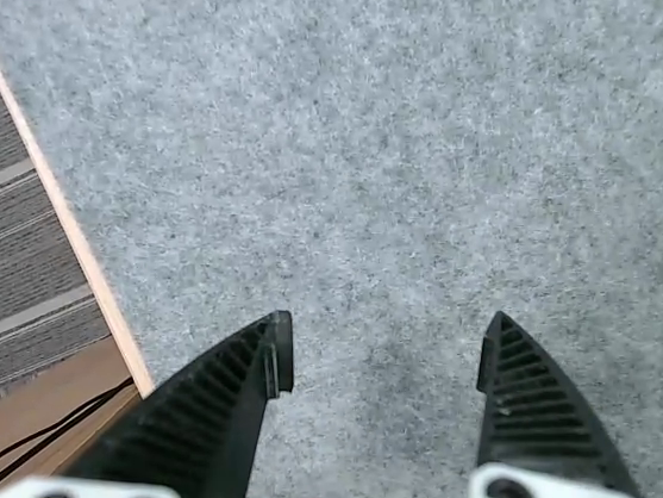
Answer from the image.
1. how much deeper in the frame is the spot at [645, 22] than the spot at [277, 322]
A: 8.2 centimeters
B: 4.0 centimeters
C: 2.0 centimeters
B
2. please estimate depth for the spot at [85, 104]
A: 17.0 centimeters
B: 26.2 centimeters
A
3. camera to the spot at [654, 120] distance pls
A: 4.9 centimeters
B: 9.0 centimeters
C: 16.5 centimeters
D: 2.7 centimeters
C
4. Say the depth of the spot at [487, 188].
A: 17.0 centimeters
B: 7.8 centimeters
A
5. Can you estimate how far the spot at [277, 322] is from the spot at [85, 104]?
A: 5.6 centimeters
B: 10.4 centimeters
B
